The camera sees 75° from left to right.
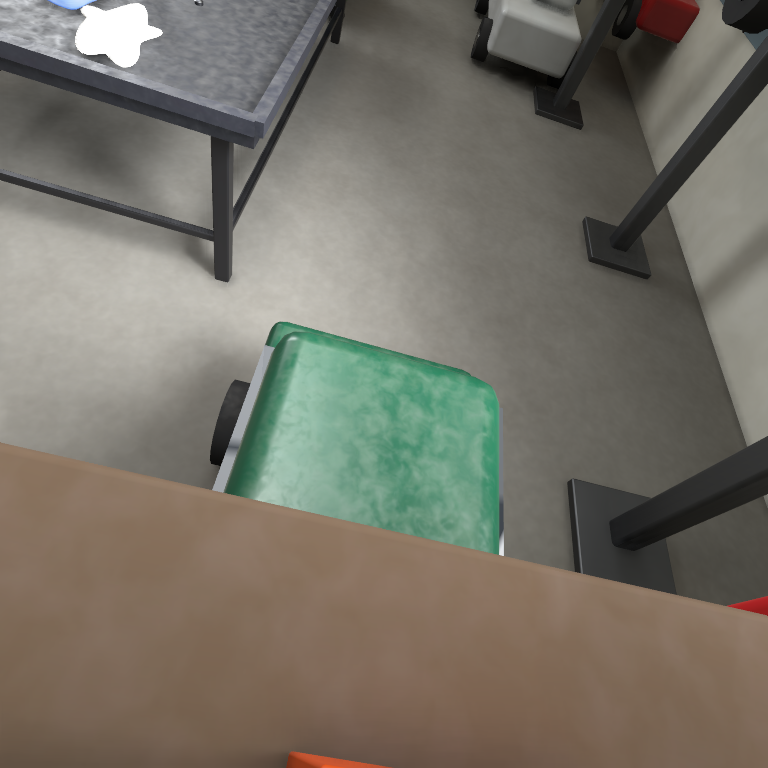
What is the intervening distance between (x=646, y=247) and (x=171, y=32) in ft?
10.46

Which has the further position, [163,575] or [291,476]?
[291,476]

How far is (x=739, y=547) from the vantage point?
7.703ft

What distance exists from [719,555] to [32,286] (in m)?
3.27

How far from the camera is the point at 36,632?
0.28 metres

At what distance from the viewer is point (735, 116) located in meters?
2.65

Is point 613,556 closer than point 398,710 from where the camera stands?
No

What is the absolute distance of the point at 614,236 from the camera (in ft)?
11.11

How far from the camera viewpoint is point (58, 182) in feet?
8.29

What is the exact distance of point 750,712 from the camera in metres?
0.36

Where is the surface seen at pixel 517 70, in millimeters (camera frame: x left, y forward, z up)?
(-1264, 4760, 2967)

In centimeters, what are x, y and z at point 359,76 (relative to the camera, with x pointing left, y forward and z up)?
(19.1, 391.8, 239.6)

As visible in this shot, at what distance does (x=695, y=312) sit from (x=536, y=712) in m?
3.63

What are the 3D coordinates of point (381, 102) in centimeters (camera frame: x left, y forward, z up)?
(1.9, 378.2, 211.8)

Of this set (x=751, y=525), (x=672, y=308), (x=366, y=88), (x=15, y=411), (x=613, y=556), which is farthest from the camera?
(x=366, y=88)

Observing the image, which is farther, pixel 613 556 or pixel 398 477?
pixel 613 556

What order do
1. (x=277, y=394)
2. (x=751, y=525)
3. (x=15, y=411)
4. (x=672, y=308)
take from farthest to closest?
1. (x=672, y=308)
2. (x=751, y=525)
3. (x=15, y=411)
4. (x=277, y=394)

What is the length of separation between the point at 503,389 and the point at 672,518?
93.8cm

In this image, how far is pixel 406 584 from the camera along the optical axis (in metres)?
0.35

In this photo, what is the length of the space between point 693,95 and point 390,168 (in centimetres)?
272.2

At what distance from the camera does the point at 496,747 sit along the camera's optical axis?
30.9cm

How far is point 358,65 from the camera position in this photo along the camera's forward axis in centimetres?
401.3

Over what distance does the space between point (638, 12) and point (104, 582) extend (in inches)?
232.06
